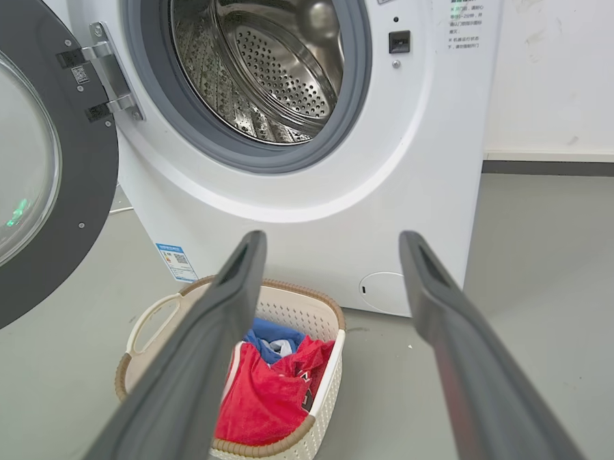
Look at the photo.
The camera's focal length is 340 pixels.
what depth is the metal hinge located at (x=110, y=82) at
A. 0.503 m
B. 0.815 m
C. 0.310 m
A
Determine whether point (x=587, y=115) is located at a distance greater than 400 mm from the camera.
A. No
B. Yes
B
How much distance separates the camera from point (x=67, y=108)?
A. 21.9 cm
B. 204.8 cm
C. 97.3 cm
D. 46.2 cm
D
